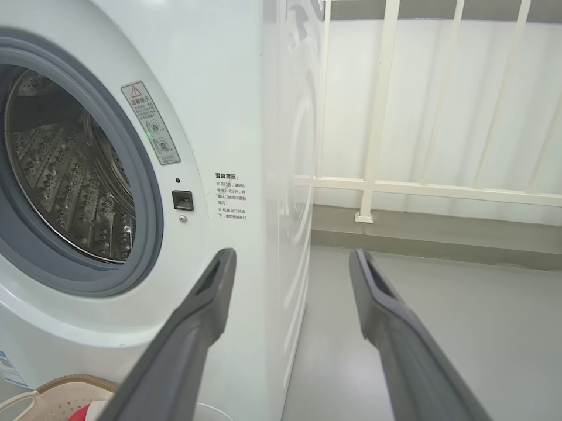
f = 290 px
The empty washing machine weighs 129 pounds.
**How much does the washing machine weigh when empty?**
129 pounds.

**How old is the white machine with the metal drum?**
The photo can't show its age.

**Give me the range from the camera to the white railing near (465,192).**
100.5 cm

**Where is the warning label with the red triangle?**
It is on the front of the white machine, next to the round opening.

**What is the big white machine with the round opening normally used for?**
It is a washing machine, normally used for washing clothes.

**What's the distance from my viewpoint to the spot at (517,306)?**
80.7 cm

